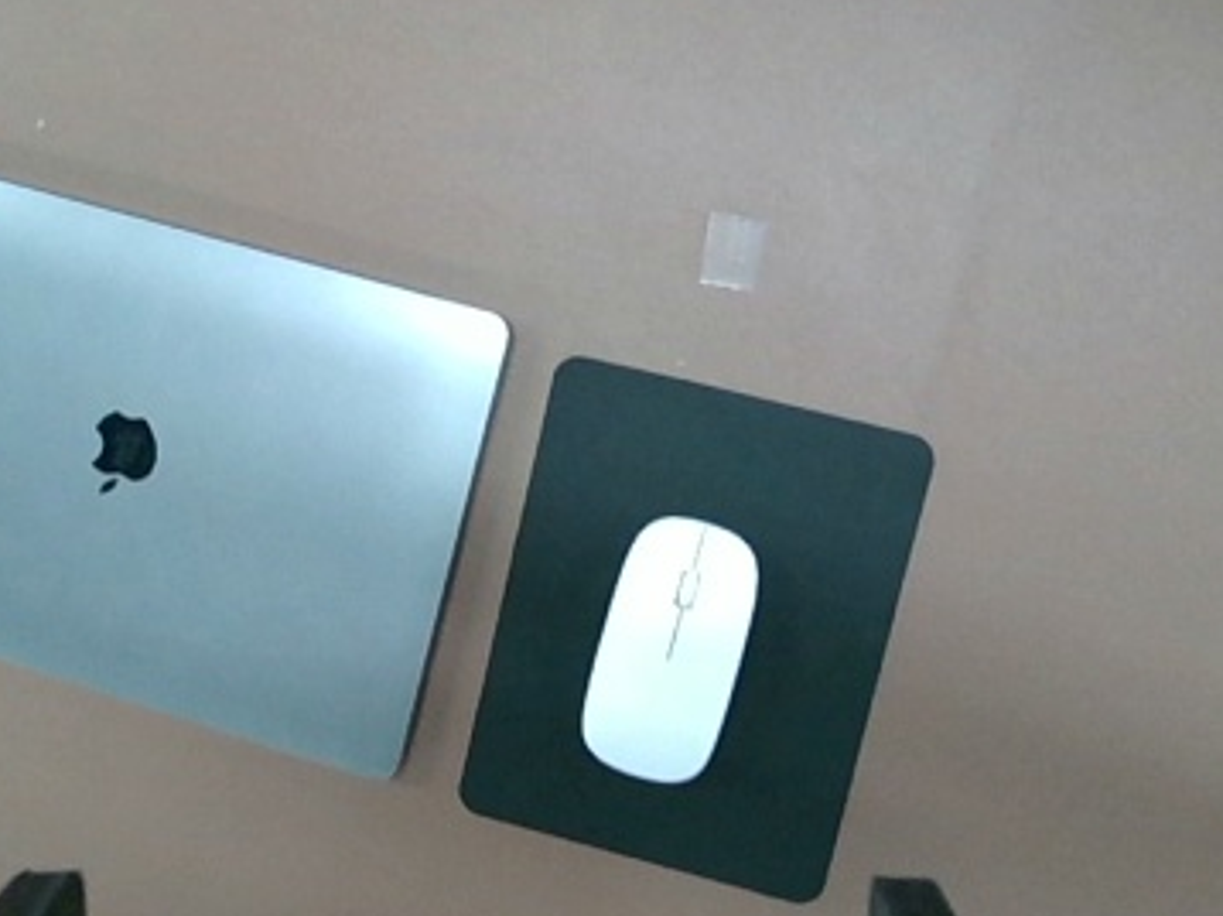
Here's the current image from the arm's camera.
> If the white mouse were pushed toward the left edge of the photo, would it get horizontally farther from the laptop?
no
> If the photo were rotated 180 degrees, would the white mouse be to the right or left of the laptop?
left
> Would you advise leaving a bigger empty area for the white mouse than for the laptop on a desk?
no
> Set down on a tray, which would leave more free space on it, the white mouse or the laptop?
the white mouse
